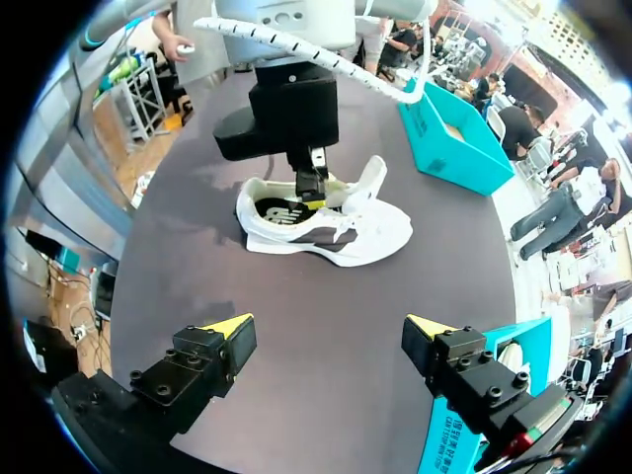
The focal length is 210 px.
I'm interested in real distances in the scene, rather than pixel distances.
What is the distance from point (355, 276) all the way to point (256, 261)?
16.8 cm

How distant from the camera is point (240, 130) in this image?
146 millimetres

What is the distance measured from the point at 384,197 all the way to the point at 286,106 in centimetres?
33.3

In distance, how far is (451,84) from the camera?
8.684ft

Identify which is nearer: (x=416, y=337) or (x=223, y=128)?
(x=416, y=337)

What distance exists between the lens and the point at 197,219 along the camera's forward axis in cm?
32.5

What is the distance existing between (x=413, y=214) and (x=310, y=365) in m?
0.36

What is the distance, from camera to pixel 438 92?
0.53 meters

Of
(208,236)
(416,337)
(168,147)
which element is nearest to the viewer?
(416,337)

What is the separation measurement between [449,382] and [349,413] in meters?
0.30

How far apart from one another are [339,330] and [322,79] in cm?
32.0

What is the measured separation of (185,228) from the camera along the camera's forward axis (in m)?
0.31

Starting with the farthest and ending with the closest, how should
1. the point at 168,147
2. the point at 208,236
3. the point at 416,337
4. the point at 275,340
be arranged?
the point at 168,147 > the point at 208,236 > the point at 275,340 > the point at 416,337

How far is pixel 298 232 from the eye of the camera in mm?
272

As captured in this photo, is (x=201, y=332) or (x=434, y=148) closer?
(x=201, y=332)

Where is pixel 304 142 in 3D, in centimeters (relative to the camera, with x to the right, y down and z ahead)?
(-2.1, -8.3, 15.8)

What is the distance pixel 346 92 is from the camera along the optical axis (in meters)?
0.58

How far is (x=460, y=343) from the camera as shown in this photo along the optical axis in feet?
0.21

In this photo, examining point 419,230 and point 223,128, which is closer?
point 223,128

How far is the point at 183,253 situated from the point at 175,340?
301mm

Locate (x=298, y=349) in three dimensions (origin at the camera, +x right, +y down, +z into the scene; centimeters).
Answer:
(-4.8, 16.2, 28.5)

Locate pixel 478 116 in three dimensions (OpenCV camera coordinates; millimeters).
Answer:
(557, -478, 523)

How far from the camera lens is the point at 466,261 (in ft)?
1.35
